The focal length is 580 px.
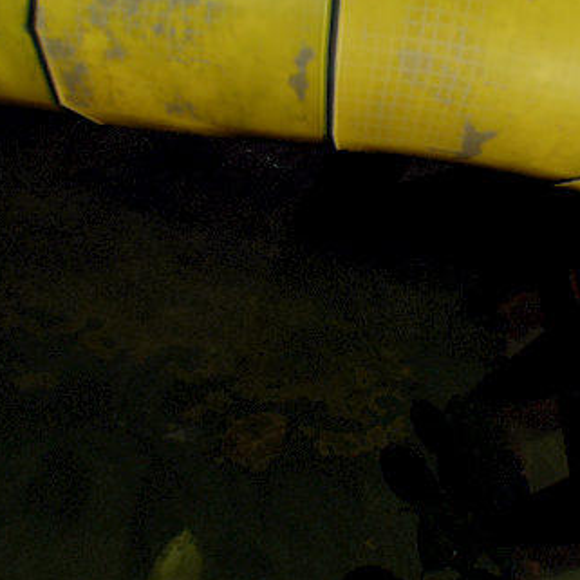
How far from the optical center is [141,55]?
3.05 ft

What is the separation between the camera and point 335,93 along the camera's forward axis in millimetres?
918

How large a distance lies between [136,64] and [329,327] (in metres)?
0.81

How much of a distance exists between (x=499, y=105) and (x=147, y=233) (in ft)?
3.02

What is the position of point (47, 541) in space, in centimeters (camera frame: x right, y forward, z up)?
(-46, 123, -48)

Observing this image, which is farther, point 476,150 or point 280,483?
point 280,483

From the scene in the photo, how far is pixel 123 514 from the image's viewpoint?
1.29 metres

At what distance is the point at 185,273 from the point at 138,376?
279mm

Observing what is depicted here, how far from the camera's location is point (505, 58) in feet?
2.76

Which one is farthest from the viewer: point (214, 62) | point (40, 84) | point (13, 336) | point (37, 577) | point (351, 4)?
point (13, 336)

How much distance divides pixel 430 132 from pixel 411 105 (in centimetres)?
7

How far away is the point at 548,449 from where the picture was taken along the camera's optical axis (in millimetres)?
1514

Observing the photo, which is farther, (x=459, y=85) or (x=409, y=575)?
(x=409, y=575)

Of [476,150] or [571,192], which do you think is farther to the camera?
[571,192]

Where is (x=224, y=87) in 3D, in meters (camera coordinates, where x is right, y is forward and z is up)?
(-0.11, 0.95, 0.34)

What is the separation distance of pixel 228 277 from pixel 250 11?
2.42 feet

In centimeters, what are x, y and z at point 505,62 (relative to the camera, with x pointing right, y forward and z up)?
(34, 84, 36)

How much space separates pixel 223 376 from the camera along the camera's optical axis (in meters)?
1.36

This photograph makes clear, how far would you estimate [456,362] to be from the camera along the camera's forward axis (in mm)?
1562

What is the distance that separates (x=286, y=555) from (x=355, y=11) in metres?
1.12

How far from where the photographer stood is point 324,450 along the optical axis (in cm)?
135

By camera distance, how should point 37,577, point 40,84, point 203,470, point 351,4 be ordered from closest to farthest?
point 351,4 < point 40,84 < point 37,577 < point 203,470

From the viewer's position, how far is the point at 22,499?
1.25 meters
